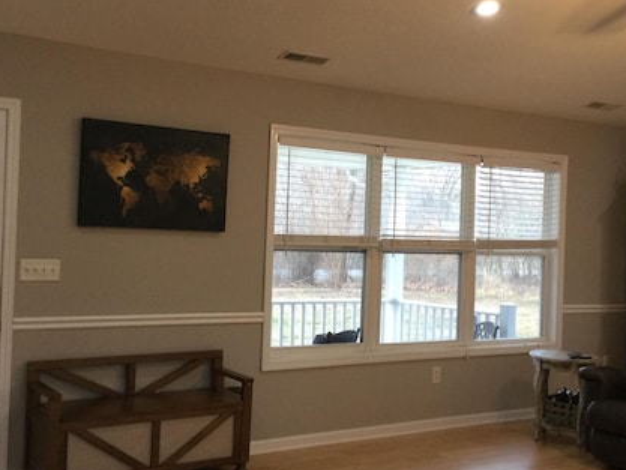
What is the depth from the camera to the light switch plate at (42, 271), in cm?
380.7
